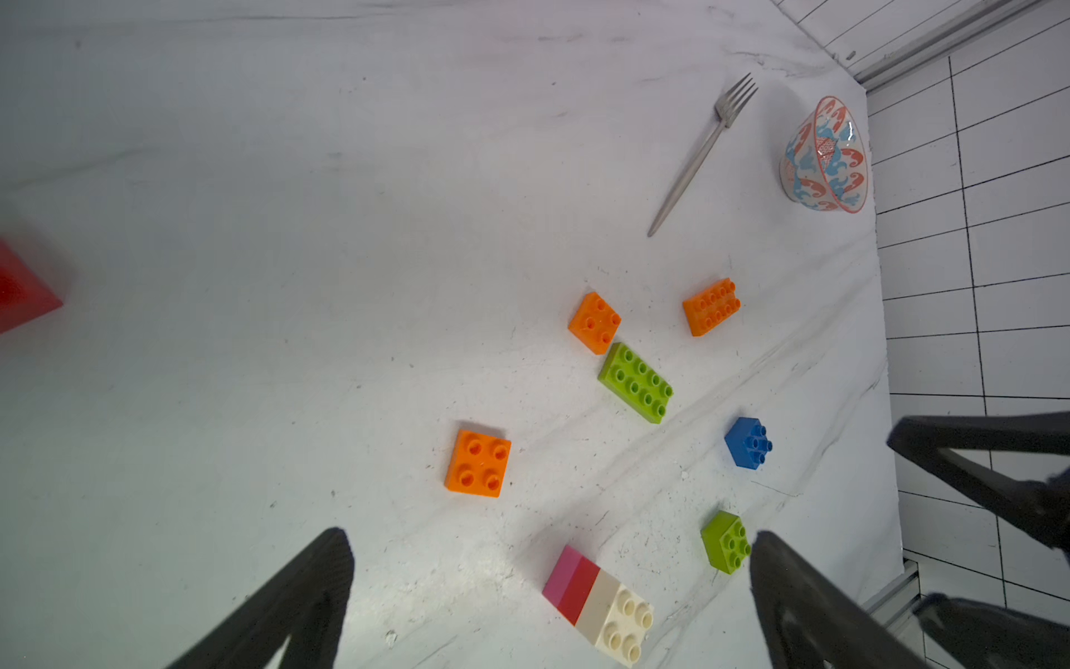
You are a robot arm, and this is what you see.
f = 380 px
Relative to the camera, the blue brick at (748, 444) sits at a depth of 33.7 cm.
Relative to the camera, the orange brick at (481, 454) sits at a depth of 21.8 cm.
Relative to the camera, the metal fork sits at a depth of 39.6 cm.
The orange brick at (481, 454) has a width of 3.2 cm.
